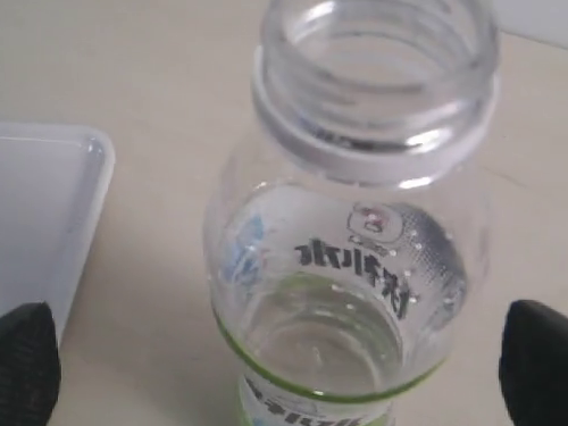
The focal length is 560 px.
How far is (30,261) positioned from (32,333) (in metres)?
0.238

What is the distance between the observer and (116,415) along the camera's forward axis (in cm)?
28.1

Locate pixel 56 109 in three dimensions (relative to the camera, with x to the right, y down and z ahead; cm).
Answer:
(-16.2, -7.4, 39.6)

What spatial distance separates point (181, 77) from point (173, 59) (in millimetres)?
22

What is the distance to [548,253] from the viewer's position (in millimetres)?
341

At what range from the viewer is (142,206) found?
35.2cm

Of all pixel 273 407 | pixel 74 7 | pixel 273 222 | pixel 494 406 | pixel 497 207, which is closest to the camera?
pixel 273 222

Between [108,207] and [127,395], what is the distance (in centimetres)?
11.9

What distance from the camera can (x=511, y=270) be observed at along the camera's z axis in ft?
1.094

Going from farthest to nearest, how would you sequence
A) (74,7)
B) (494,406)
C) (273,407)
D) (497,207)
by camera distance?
(74,7), (497,207), (494,406), (273,407)

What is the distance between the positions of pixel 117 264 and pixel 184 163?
8.3 cm

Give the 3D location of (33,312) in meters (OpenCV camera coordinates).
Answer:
(-0.049, 0.019, 0.110)

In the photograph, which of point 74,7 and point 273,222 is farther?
point 74,7

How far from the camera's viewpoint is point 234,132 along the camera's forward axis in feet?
1.278

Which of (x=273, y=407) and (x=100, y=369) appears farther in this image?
(x=100, y=369)

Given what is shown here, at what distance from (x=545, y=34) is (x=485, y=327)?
25.0 cm

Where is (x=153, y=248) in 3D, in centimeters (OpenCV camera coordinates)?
(-7.8, 2.1, 33.4)

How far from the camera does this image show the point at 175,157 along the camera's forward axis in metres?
0.375

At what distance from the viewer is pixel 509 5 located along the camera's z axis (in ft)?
1.388

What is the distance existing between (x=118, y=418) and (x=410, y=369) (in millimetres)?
186

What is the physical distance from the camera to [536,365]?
108 millimetres

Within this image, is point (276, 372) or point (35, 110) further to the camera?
point (35, 110)

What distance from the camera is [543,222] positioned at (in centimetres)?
35.4
